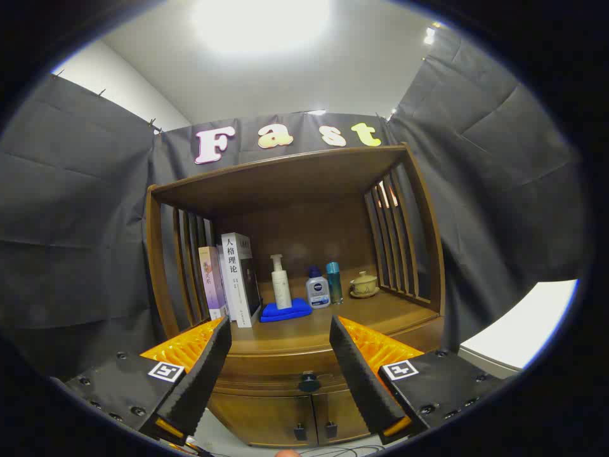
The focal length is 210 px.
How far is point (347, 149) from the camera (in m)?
0.353
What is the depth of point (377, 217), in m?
0.582
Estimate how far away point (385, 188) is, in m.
0.487
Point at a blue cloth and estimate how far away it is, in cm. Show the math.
Location: (274, 315)
Endpoints: (261, 314), (309, 305)
Size in the image = √((309 - 261)² + (314 - 305)²) = 49 px
Real size ≈ 12.6 cm
Depth = focal length · real size / size in the image = 210 · 12.6 / 49 = 54.0 cm
